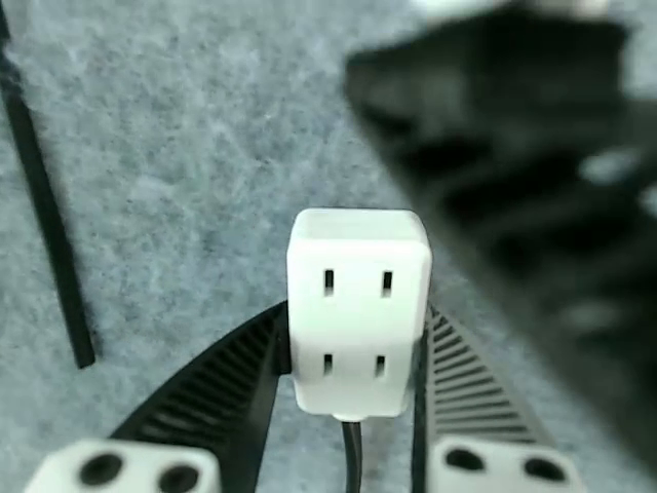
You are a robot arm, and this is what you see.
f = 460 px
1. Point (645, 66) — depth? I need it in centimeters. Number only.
10.5
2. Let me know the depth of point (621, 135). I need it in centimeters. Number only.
11.1
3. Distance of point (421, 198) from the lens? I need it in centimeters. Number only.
12.4
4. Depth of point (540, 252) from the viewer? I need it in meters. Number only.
0.123
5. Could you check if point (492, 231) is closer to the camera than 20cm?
Yes.
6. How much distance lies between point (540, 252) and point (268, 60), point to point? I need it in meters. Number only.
0.086
